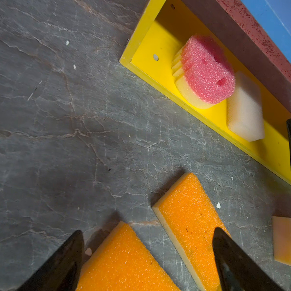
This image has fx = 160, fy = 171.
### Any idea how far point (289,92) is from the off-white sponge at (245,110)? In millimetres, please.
400 mm.

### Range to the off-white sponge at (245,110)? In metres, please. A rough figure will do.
0.28 m.

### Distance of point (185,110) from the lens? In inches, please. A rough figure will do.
10 in.

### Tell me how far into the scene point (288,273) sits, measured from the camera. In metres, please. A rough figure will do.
0.30 m.

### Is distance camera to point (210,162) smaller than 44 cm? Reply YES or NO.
YES.

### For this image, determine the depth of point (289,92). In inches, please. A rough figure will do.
21 in.

